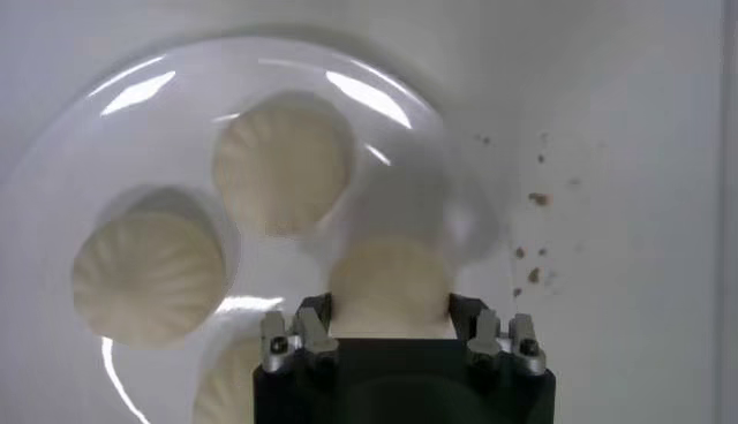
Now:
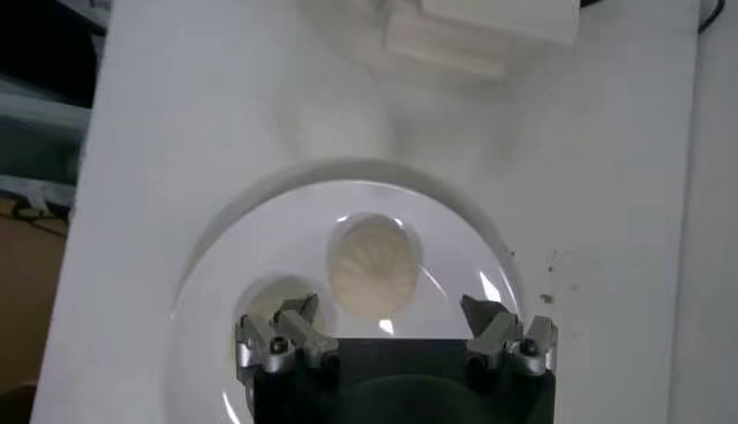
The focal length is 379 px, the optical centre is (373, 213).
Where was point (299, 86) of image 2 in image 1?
out of view
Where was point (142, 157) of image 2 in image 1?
out of view
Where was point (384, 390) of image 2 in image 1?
on the gripper
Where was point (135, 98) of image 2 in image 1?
out of view
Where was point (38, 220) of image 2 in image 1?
out of view
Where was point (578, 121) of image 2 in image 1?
out of view
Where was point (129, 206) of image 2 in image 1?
out of view
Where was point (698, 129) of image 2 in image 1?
out of view
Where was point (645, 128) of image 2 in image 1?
out of view
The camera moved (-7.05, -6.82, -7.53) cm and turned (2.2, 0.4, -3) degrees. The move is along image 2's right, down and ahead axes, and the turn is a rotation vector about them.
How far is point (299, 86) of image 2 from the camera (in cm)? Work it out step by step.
Match in image 1: out of view, so can't triangulate
Estimated depth ≈ 35.1 cm
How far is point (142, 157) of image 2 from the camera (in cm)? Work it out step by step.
Match in image 1: out of view, so can't triangulate
Estimated depth ≈ 33.0 cm
